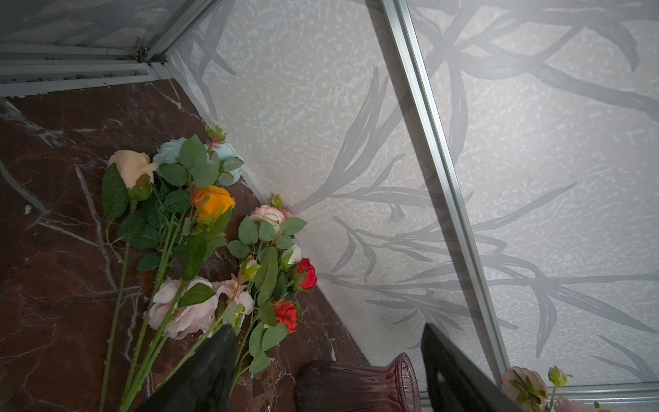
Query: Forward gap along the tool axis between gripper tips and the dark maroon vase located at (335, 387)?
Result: Something like 17.5 cm.
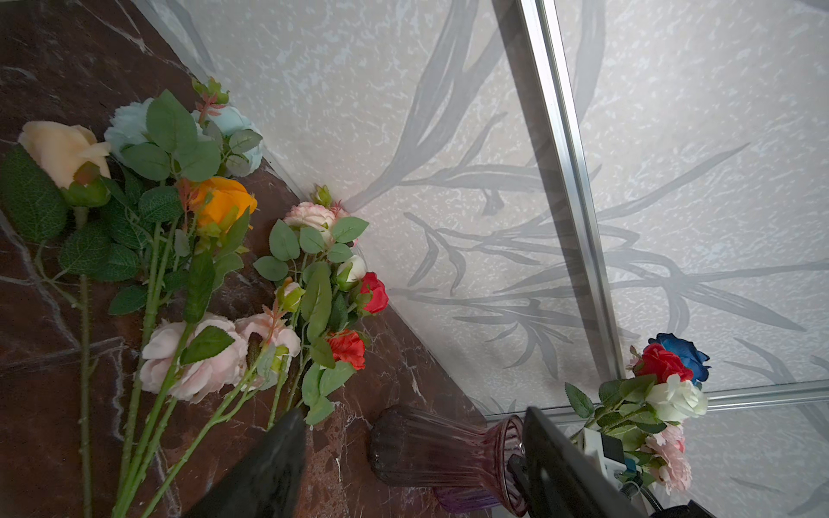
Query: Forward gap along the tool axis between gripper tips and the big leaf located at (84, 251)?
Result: Something like 14.4 cm.
